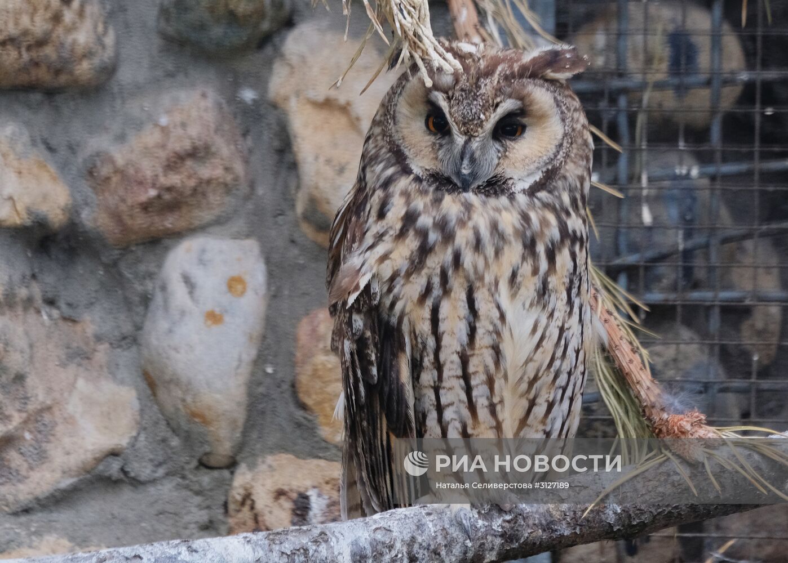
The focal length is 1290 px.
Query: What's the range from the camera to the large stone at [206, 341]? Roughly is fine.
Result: 801 mm.
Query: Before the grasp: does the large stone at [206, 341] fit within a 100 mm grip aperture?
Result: Yes.
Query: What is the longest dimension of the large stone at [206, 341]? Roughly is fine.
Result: 140 mm.
